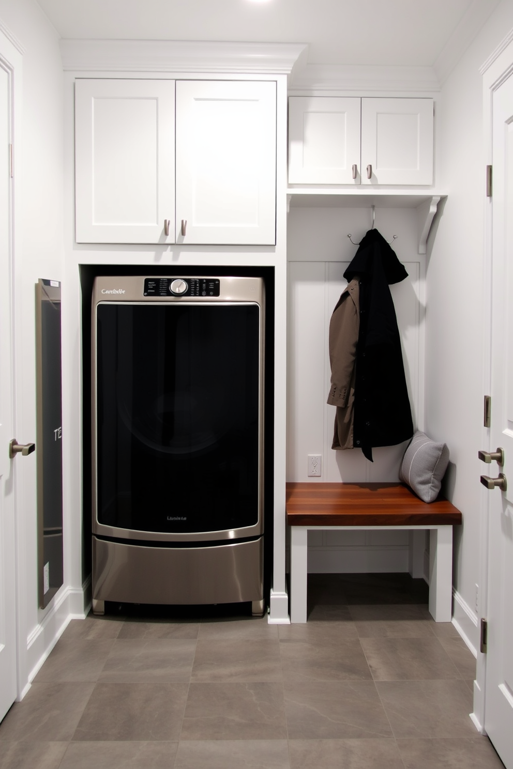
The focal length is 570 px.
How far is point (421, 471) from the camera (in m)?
2.635
